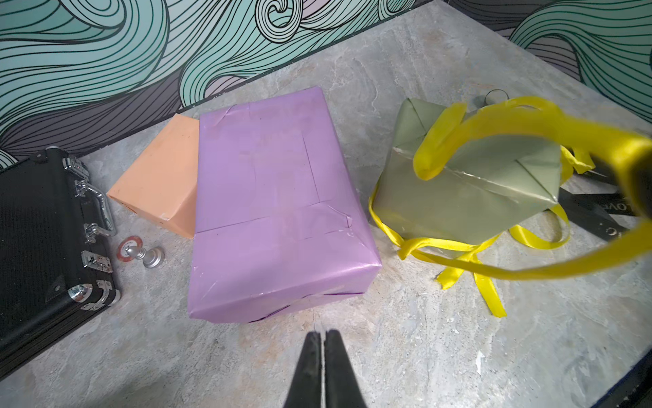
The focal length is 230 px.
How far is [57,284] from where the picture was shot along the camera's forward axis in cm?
28.3

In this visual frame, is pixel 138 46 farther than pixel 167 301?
Yes

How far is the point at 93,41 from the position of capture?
0.394m

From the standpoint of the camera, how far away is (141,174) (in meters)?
0.352

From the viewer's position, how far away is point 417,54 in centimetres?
53.3

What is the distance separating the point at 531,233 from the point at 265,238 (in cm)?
37.2

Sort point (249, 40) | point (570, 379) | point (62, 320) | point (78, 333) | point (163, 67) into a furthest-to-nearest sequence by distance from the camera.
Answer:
point (249, 40), point (163, 67), point (78, 333), point (62, 320), point (570, 379)

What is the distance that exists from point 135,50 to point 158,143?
20.1 cm

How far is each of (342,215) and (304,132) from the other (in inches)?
4.37

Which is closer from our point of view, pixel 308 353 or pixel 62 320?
pixel 308 353

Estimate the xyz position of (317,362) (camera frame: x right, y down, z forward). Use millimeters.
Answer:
(-1, 47, 75)

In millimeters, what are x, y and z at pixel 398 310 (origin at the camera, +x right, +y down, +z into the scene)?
(101, 125, 300)

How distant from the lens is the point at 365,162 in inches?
16.00

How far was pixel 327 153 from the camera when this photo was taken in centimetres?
25.5

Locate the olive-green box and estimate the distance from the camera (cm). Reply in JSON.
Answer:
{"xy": [469, 190], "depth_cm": 19.0}

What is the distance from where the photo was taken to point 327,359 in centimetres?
7.6

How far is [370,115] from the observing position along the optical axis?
0.457 metres

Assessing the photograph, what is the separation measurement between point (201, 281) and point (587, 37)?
0.807 m
